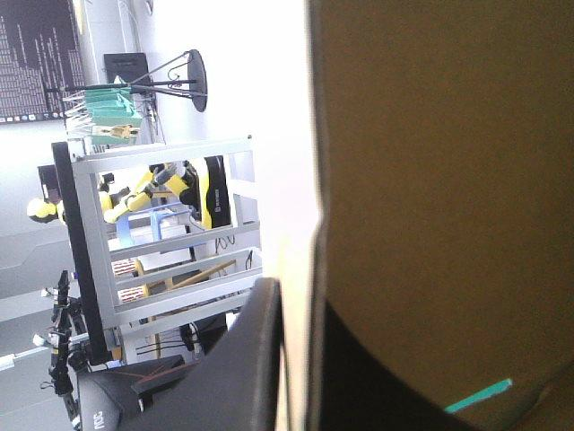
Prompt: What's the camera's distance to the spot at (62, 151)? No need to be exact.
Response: 178 cm

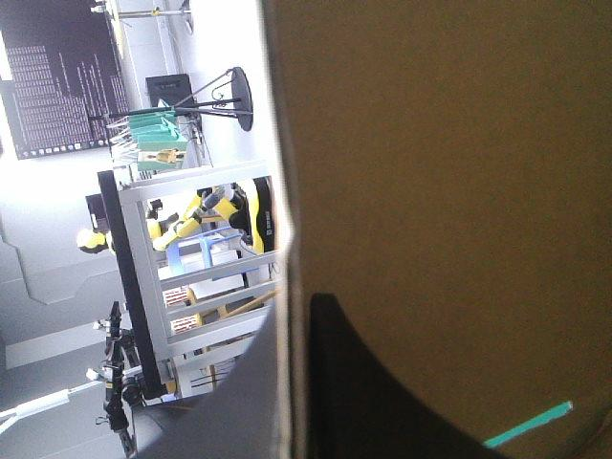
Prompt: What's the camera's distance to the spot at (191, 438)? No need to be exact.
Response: 6 cm

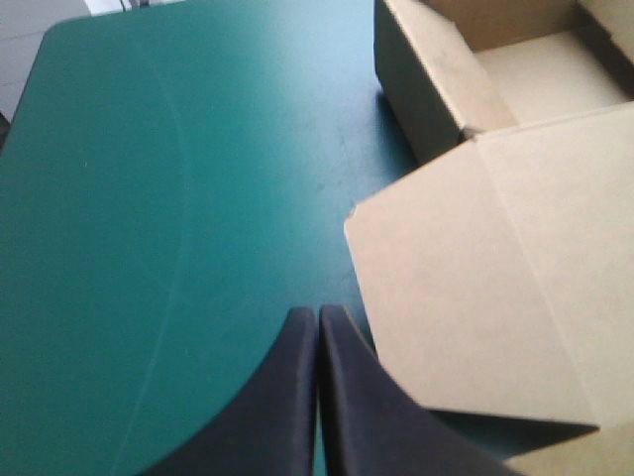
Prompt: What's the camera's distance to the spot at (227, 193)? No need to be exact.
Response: 43 cm

